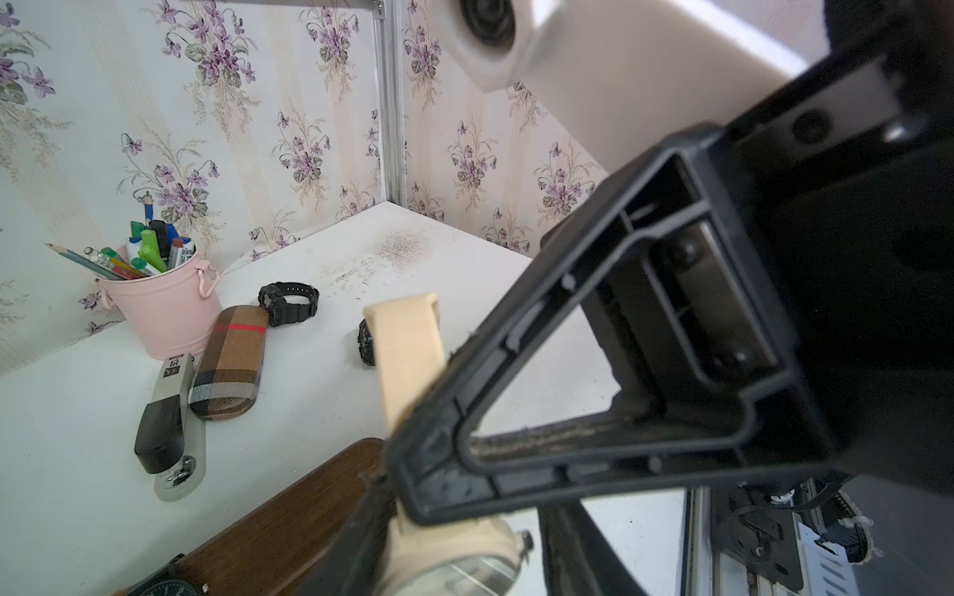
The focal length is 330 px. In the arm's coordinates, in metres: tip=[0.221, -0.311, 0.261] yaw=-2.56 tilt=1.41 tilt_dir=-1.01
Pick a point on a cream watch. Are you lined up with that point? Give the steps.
Cream watch: at (407, 361)
Going straight down, the gripper lands at: (471, 482)
Error right in the picture ~ -0.016 m
Error up in the picture ~ 0.001 m
Picture right, in the arm's axes = (cos(yaw), sin(yaw)) = (cos(-2.56), sin(-2.56)) = (-0.836, -0.549)
Picture up, in the arm's axes = (-sin(yaw), cos(yaw)) = (0.549, -0.836)
Move = error right * picture right + error up * picture up = -0.016 * (-0.836, -0.549) + 0.001 * (0.549, -0.836) = (0.014, 0.008) m
New position = tip + move = (0.221, -0.311) + (0.014, 0.008) = (0.235, -0.303) m
Length of the move = sqrt(0.014**2 + 0.008**2) = 0.016 m
Lined up (within 0.02 m)? 0.016 < 0.02, so yes
